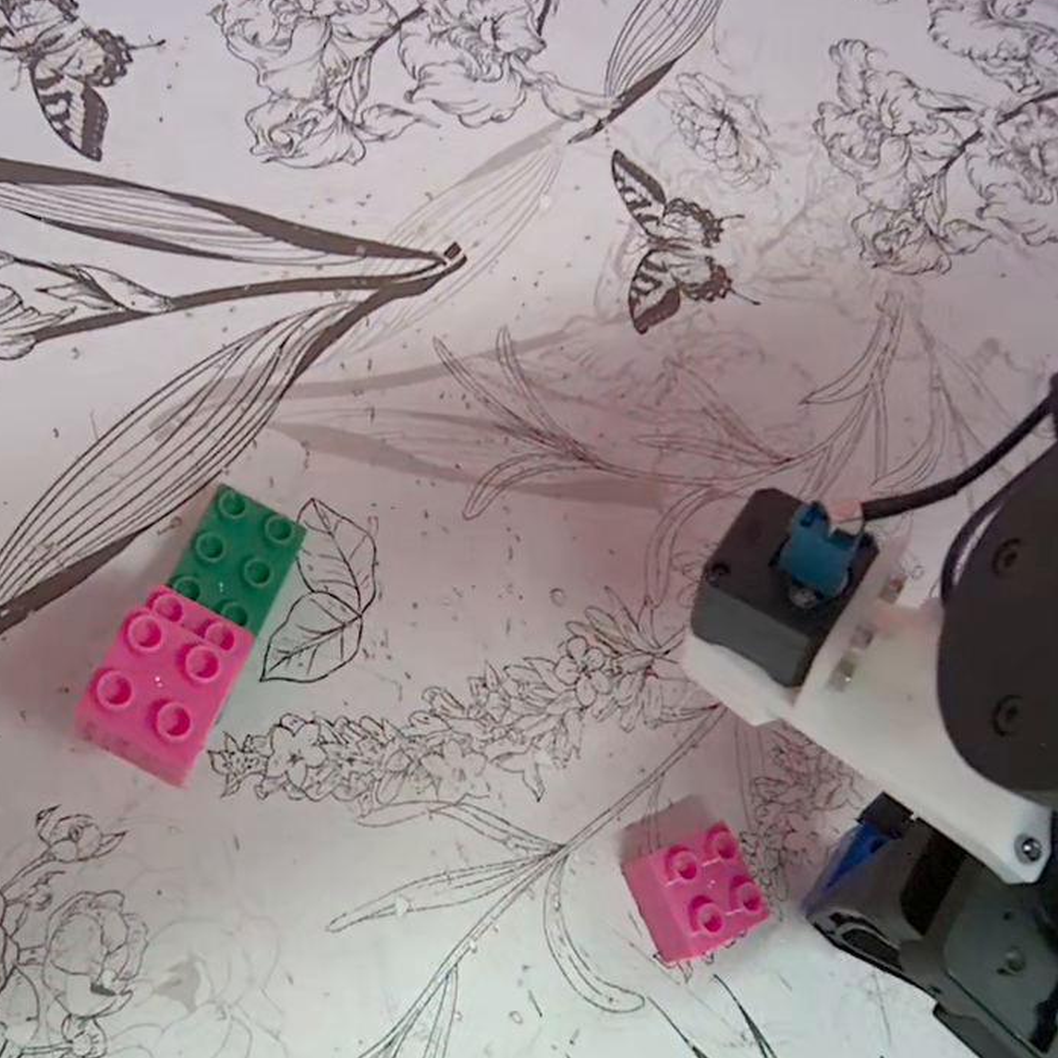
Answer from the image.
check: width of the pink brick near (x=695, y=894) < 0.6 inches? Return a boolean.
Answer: false
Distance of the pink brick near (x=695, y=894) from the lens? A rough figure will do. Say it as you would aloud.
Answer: thirteen inches
